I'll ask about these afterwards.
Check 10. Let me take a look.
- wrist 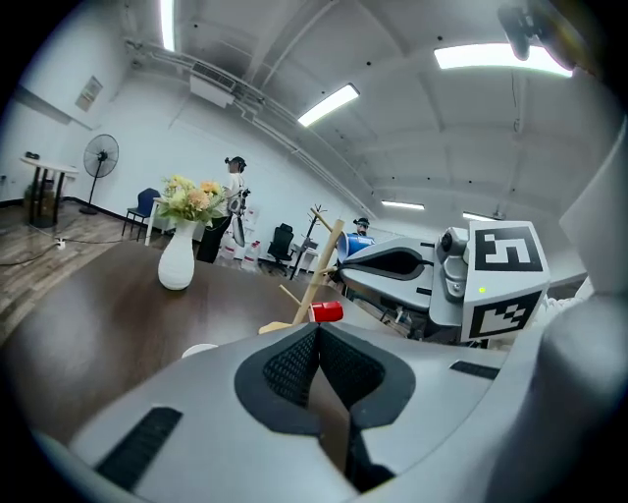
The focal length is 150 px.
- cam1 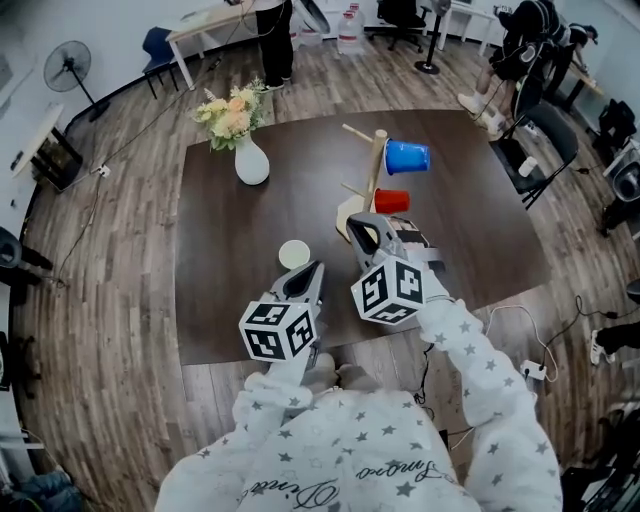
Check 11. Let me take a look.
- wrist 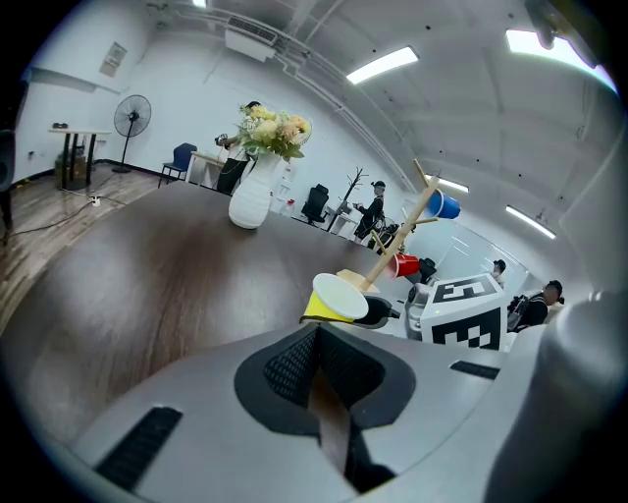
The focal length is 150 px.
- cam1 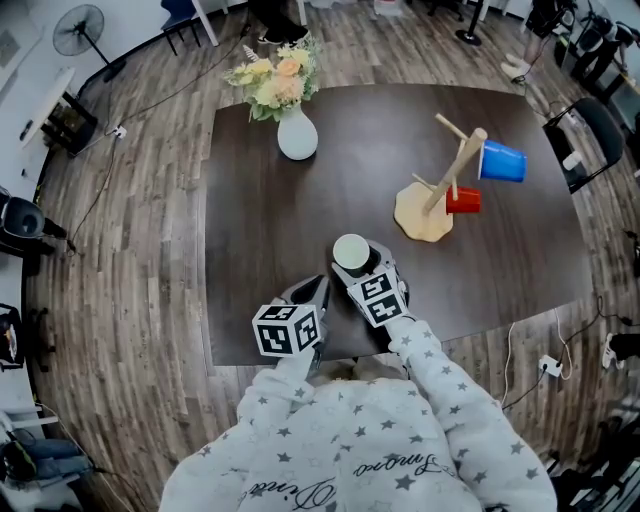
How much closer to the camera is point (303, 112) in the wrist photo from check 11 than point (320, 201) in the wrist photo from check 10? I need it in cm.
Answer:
164 cm.
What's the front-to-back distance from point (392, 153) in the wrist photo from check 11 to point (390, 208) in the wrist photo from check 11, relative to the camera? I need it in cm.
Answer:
~124 cm.
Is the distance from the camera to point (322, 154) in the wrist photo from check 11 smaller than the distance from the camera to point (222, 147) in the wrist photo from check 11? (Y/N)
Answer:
N.
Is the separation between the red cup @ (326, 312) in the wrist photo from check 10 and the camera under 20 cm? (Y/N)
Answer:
N.
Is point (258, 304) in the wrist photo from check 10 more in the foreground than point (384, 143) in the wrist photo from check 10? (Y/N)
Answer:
Y.
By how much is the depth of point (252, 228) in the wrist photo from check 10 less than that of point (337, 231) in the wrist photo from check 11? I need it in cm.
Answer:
122 cm.
